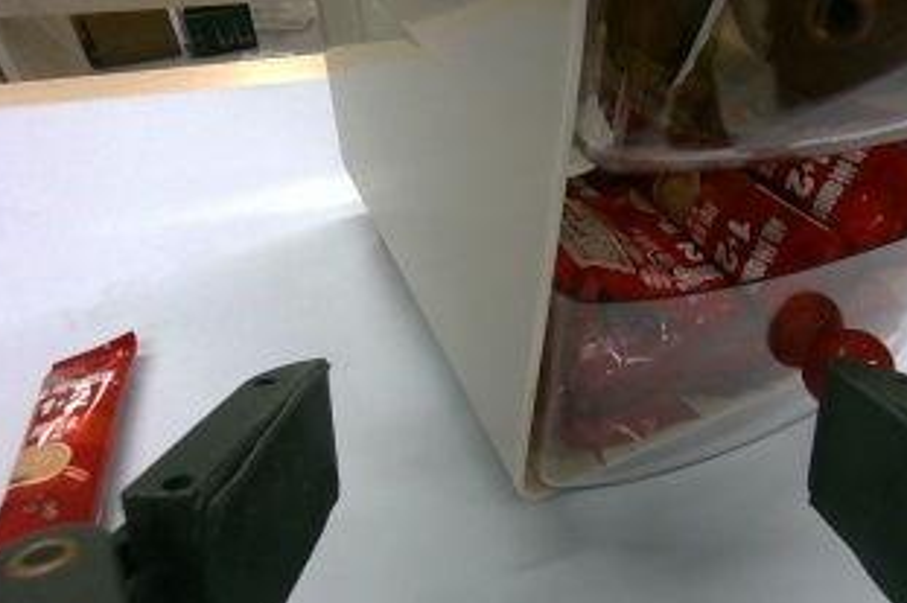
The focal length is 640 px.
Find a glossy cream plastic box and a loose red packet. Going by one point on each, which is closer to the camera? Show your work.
Glossy cream plastic box: at (453, 217), depth ≈ 13.4 cm
Loose red packet: at (62, 441), depth ≈ 15.8 cm
Depths: 13.4 < 15.8
Closer to the camera: glossy cream plastic box
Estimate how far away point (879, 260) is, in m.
0.134
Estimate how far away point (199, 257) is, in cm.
23.0
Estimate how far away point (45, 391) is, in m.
0.176
